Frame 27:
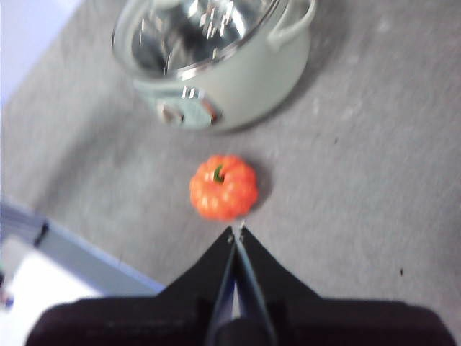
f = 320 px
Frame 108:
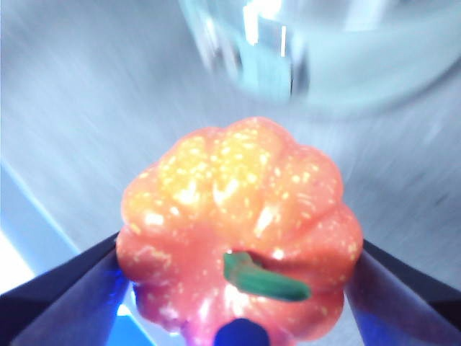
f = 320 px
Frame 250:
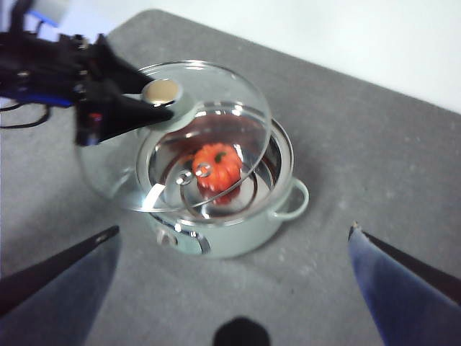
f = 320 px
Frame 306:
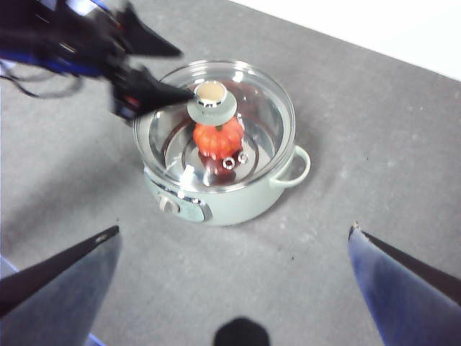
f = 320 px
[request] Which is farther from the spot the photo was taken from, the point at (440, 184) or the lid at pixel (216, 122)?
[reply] the point at (440, 184)
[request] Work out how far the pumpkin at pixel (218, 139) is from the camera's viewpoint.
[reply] 50.7 cm
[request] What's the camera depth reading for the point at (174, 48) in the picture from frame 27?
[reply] 51.3 cm
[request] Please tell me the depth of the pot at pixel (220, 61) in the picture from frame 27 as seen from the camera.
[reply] 34.0 cm
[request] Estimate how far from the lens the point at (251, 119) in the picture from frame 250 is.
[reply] 52.6 cm
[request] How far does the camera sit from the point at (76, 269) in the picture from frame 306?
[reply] 9.2 cm
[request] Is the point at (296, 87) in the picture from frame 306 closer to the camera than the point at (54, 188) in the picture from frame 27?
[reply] no
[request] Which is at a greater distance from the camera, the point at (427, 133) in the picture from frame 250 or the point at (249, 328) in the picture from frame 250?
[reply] the point at (427, 133) in the picture from frame 250
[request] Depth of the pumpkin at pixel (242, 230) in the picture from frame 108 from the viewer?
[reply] 8.9 cm
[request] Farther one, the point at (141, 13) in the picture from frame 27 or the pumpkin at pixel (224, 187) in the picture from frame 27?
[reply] the point at (141, 13) in the picture from frame 27
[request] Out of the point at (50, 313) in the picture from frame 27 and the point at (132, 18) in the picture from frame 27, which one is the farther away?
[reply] the point at (132, 18) in the picture from frame 27
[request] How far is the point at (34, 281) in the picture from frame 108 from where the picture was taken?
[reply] 8.5 cm
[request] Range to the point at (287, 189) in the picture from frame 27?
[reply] 39.9 cm
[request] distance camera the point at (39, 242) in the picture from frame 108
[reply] 31.6 cm
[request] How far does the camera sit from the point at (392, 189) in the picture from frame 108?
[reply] 27.6 cm
